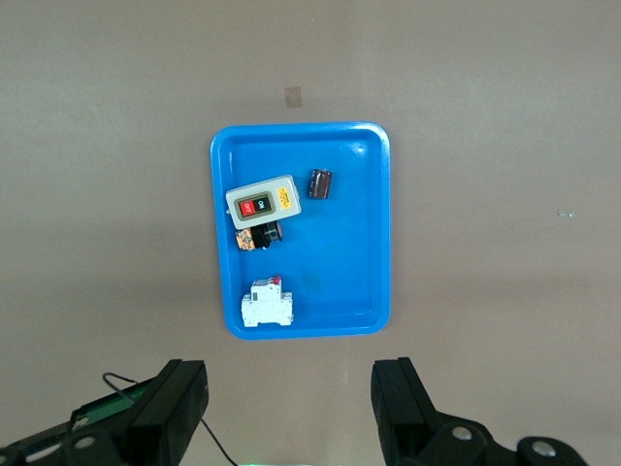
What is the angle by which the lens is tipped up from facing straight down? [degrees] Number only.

11

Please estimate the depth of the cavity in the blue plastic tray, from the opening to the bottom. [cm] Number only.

3.1

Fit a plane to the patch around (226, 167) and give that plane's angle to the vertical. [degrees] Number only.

28

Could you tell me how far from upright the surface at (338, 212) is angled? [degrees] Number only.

90

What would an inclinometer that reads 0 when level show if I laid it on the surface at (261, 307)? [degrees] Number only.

4

